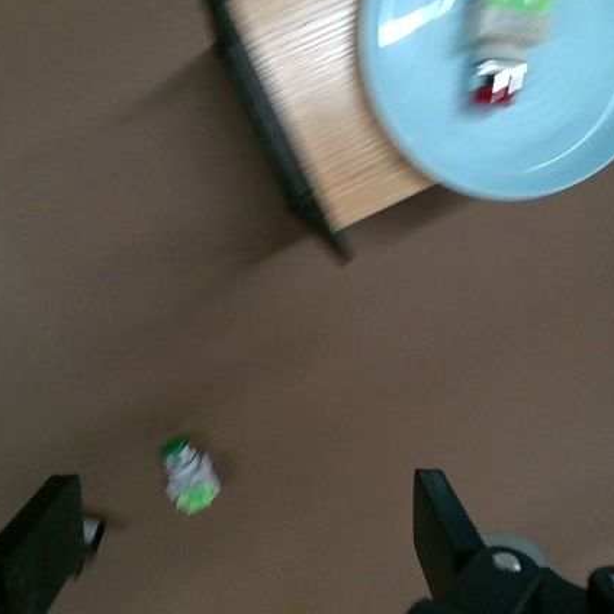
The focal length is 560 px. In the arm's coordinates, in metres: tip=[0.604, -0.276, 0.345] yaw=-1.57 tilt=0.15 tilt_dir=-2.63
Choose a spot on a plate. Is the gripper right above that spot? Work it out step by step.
Plate: at (597, 80)
Where the gripper would land: (245, 255)
Offset right in the image ≈ 0.223 m
Offset up in the image ≈ 0.132 m
Image right, in the arm's axes = (cos(yaw), sin(yaw)) = (cos(-1.57), sin(-1.57)) = (0.001, -1.000)
Image up, in the arm's axes = (-sin(yaw), cos(yaw)) = (1.000, 0.001)
Move = offset right × image right + offset up × image up = 0.223 × (0.001, -1.000) + 0.132 × (1.000, 0.001) = (0.132, -0.223) m
Target = tip + move = (0.604, -0.276) + (0.132, -0.223) = (0.736, -0.499) m
Length of the move = √(0.132² + (-0.223)²) = 0.259 m
Lined up (within 0.02 m)? 0.259 ≥ 0.02, so no
